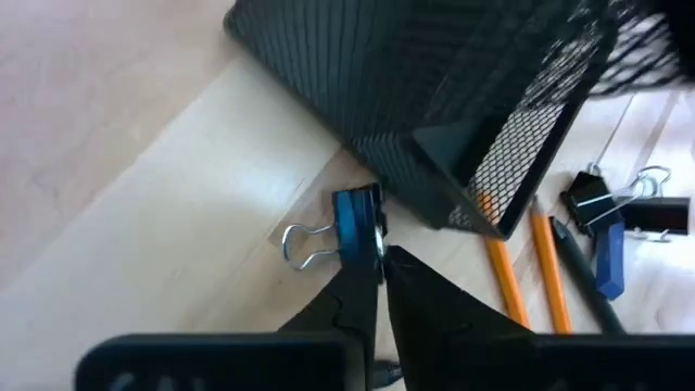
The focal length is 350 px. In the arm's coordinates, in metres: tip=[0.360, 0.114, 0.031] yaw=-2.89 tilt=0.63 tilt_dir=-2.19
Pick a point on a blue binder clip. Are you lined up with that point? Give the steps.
Blue binder clip: at (356, 226)
Where the gripper would land if it went straight down: (348, 253)
Offset right in the image ≈ -0.001 m
Offset up in the image ≈ 0.009 m
Image right, in the arm's axes = (cos(yaw), sin(yaw)) = (cos(-2.89), sin(-2.89)) = (-0.969, -0.249)
Image up, in the arm's axes = (-sin(yaw), cos(yaw)) = (0.249, -0.969)
Move = offset right · image right + offset up · image up = -0.001 · (-0.969, -0.249) + 0.009 · (0.249, -0.969) = (0.003, -0.008) m
Target = tip + move = (0.360, 0.114) + (0.003, -0.008) = (0.363, 0.106) m
Length of the move = √(0.003² + (-0.008)²) = 0.009 m
Lined up (within 0.02 m)? 0.009 < 0.02, so yes
